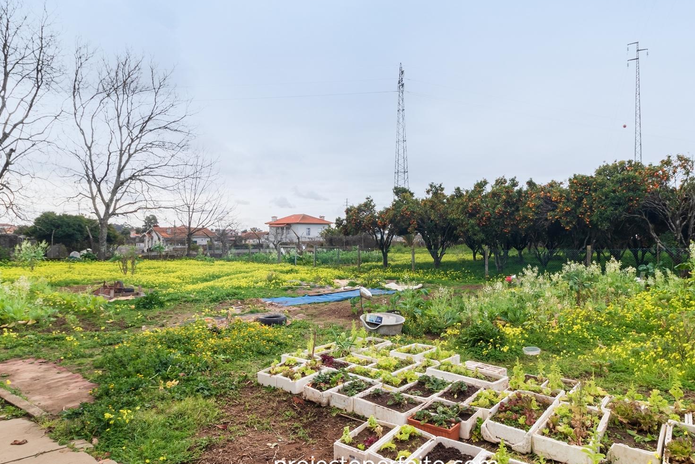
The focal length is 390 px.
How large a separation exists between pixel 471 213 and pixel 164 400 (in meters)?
13.3

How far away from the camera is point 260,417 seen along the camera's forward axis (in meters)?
3.72

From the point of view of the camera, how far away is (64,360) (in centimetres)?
563

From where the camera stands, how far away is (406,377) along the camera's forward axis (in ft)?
13.2

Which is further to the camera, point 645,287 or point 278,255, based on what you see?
point 278,255

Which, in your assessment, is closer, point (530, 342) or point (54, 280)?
point (530, 342)

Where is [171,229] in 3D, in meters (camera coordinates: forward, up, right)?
(60.45, 0.26, -25.44)

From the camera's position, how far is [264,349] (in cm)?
584

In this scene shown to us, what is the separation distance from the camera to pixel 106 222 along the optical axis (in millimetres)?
25655

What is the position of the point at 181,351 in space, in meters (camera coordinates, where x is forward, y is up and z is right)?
(5.45, -1.62, -2.20)

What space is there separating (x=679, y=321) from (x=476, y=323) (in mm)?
2958

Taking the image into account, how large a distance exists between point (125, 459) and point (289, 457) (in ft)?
3.91

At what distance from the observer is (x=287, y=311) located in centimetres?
934

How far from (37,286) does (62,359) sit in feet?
19.2

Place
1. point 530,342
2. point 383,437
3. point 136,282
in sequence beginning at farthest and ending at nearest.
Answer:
point 136,282
point 530,342
point 383,437

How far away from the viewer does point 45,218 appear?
31.1 meters

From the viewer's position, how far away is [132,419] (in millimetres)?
3629

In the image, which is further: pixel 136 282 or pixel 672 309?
pixel 136 282

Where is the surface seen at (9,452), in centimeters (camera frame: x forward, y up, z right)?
(324, -170, -257)

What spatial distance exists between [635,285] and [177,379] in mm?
8266

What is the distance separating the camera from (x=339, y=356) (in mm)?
4988

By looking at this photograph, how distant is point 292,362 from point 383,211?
15.3 m

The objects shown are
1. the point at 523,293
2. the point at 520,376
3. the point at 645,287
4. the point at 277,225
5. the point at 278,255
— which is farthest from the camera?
the point at 277,225
